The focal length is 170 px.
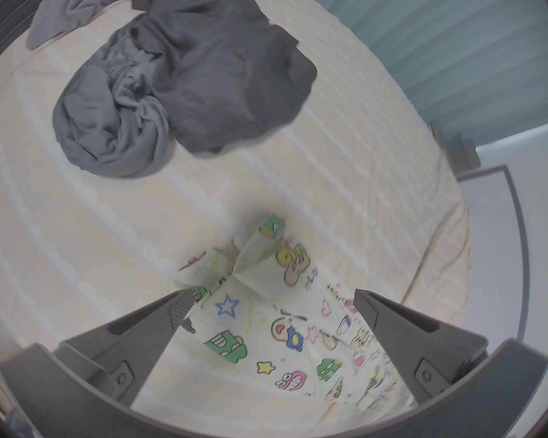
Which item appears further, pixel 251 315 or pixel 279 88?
pixel 279 88

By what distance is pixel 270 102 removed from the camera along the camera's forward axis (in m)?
0.18

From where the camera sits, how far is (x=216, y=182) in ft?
0.60

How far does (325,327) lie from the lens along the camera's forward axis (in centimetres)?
18.7

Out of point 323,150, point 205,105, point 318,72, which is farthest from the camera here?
point 318,72

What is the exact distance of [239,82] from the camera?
14.6 cm

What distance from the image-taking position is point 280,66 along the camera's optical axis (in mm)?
184

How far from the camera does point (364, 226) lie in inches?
11.18

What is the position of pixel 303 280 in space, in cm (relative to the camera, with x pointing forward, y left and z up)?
(17.2, -3.0, -6.4)

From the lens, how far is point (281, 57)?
17.4cm

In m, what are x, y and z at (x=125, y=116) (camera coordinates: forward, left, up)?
(0.108, 0.136, 0.091)

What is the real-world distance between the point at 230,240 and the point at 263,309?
3.20 inches

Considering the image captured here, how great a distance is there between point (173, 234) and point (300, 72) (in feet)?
1.02

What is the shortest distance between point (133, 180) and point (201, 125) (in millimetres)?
92

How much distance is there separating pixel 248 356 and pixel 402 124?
0.79 meters

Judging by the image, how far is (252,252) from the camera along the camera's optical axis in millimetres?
160

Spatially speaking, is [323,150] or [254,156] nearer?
[254,156]

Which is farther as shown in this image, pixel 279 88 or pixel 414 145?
pixel 414 145

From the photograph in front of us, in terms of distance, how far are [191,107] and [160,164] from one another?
0.228ft

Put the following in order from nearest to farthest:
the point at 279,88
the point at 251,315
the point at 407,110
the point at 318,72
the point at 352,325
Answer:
the point at 251,315
the point at 279,88
the point at 352,325
the point at 318,72
the point at 407,110

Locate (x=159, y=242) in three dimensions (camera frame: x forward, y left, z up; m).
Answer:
(0.152, 0.114, -0.025)

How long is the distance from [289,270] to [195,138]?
6.02 inches

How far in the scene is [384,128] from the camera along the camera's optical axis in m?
0.40
